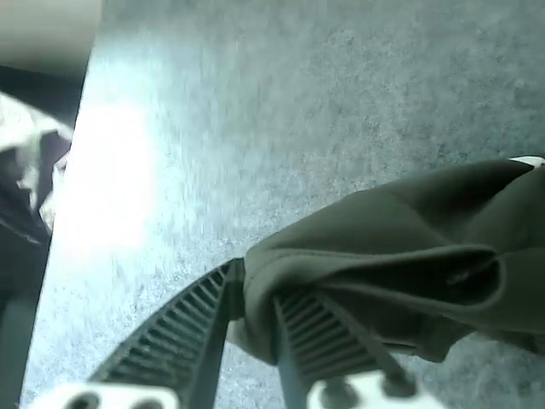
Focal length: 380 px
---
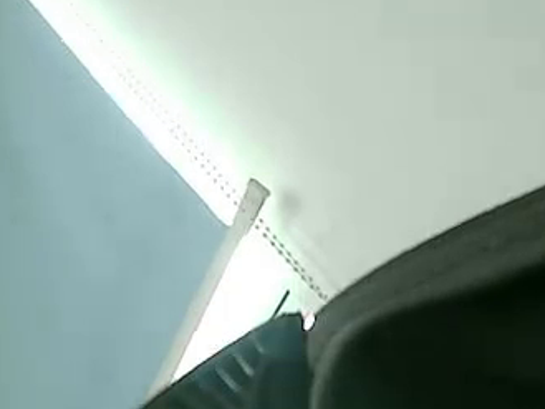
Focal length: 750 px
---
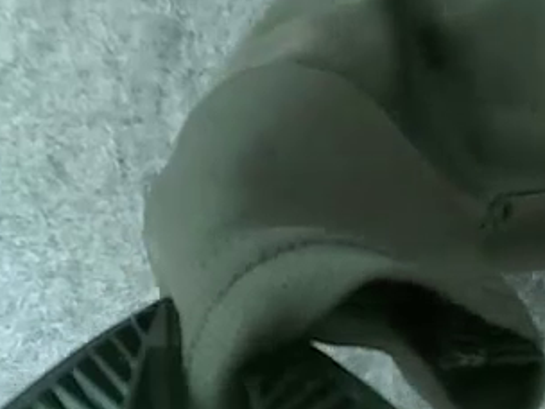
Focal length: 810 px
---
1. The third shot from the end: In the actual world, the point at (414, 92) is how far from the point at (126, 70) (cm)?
32.5
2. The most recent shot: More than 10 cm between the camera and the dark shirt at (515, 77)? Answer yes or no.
Yes
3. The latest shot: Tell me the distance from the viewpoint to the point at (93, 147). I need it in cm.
25.0
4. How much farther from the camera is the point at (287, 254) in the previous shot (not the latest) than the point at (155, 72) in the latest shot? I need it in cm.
46.5
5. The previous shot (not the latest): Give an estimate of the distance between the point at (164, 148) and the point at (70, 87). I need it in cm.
16.8
